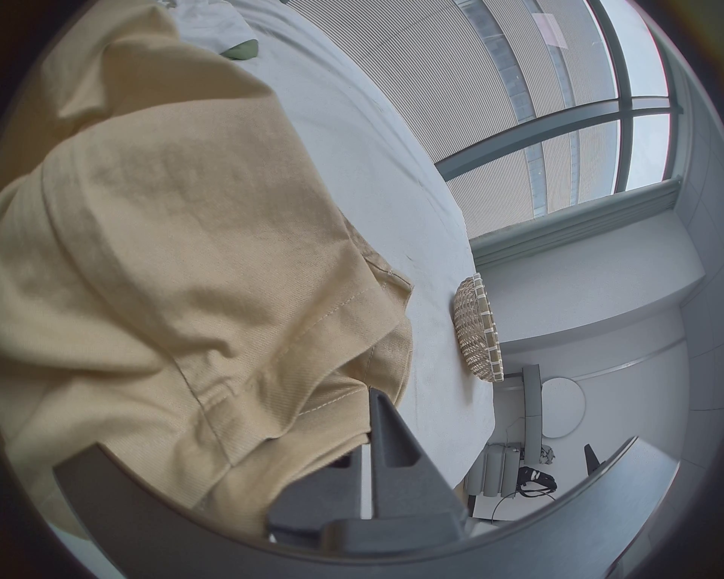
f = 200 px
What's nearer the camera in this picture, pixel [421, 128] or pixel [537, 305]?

Pixel [421, 128]

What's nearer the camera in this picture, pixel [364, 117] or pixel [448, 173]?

Pixel [364, 117]

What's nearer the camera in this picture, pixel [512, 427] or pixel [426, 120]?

Pixel [426, 120]

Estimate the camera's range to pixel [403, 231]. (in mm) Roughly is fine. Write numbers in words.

Three hundred twenty-six millimetres

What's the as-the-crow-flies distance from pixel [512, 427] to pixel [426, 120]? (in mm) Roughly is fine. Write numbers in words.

Two thousand eight hundred forty-five millimetres

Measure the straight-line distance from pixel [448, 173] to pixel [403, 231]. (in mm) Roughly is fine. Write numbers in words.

One thousand one hundred twenty-nine millimetres

